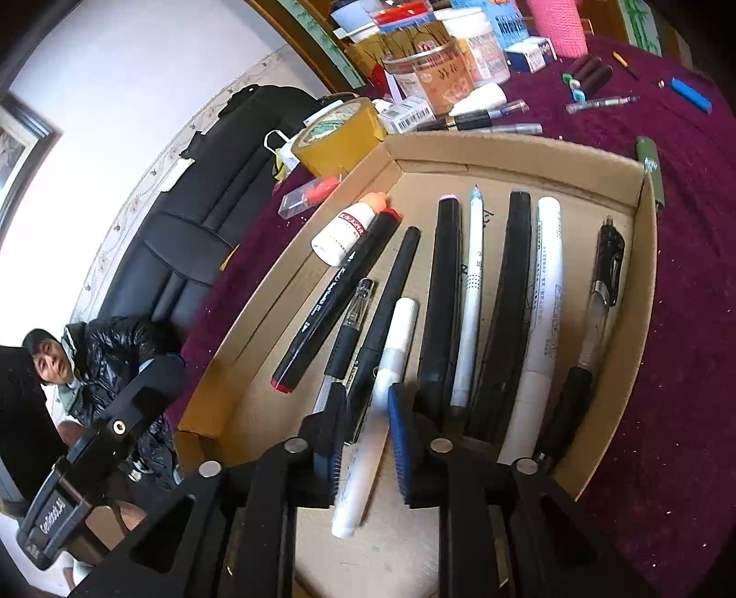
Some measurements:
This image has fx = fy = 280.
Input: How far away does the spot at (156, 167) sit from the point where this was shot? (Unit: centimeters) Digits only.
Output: 88.6
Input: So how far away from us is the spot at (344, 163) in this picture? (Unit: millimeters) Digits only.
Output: 262
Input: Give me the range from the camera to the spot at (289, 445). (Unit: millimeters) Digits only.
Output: 77
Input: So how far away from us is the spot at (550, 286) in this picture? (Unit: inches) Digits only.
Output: 4.2
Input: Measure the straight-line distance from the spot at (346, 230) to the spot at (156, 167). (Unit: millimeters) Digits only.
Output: 1310
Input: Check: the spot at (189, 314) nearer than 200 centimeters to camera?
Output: Yes.
